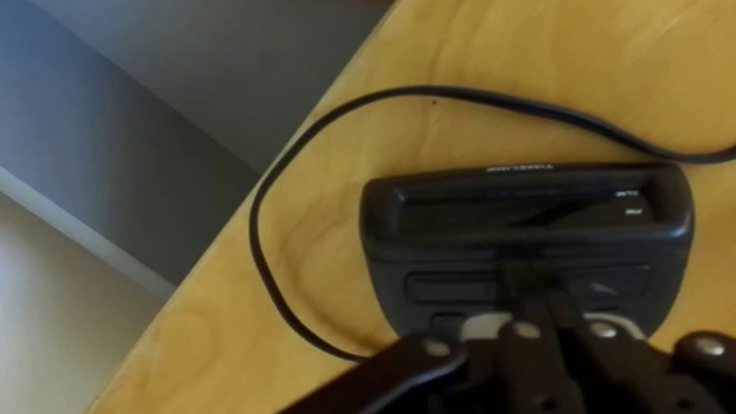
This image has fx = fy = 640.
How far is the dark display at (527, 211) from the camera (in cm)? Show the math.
Real size ≈ 7.6 cm
Opposite edges: (398, 217), (649, 206)
Apparent size = sqrt((649 - 398)^2 + (217 - 206)^2) = 251 px
Distance from the camera = focal length * real size / apparent size = 640 * 7.6 / 251 = 19.4 cm
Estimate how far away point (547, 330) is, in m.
0.13
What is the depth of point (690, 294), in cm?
22.9
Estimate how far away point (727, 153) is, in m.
0.20
